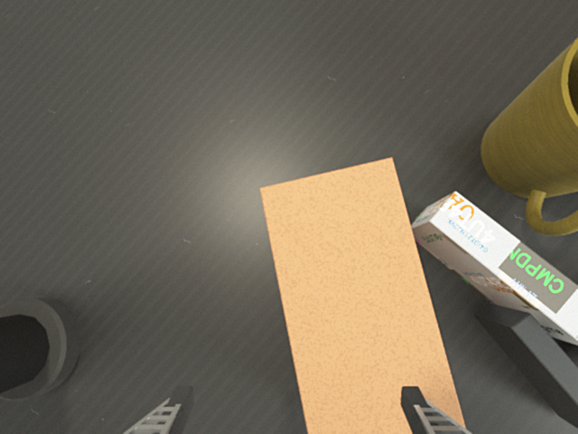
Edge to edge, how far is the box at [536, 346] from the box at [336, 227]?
Around 5.1cm.
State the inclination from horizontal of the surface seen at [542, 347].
Around 0°.
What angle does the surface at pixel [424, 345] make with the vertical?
Around 90°.
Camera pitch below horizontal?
Around 80°.
